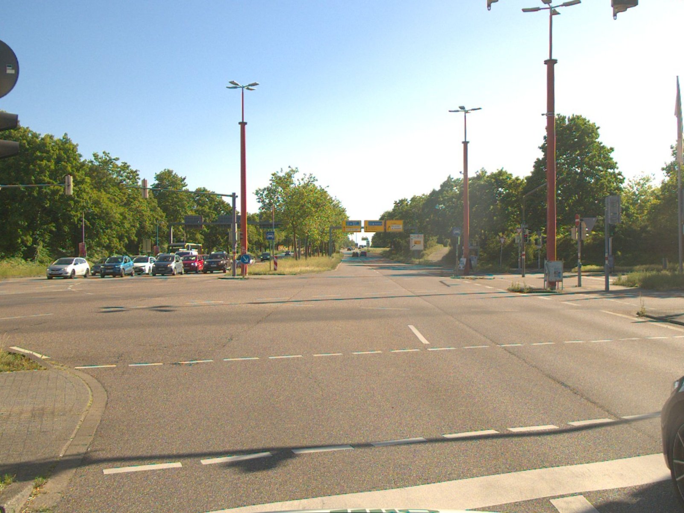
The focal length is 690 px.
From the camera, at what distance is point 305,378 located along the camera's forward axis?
8.84 meters

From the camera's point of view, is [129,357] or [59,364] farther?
[129,357]

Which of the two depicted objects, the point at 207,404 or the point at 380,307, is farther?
the point at 380,307

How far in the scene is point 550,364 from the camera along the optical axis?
10040mm

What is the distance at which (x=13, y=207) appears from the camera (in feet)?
203

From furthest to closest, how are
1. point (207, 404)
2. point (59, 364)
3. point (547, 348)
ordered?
point (547, 348)
point (59, 364)
point (207, 404)

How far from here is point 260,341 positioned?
40.4ft

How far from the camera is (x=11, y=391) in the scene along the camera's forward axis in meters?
7.97

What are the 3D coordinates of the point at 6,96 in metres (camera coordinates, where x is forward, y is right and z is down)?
(6.70, -3.25, -1.48)

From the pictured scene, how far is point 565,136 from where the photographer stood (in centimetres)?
6563

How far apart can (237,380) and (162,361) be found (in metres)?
2.17

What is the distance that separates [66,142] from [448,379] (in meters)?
64.1

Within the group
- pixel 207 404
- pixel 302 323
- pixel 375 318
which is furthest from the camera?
pixel 375 318

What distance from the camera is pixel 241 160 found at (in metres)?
47.9

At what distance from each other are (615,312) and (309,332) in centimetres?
957

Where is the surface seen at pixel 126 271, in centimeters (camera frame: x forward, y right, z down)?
(5037, -1565, 102)

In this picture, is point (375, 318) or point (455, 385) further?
point (375, 318)

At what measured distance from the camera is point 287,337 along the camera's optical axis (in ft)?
42.7

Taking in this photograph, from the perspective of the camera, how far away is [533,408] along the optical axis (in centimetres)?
714

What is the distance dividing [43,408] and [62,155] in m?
62.2

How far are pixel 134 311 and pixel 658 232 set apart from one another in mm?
61162

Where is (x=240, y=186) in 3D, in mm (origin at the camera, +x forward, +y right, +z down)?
(48146, -7059, -4660)

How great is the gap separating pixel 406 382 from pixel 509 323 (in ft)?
26.0
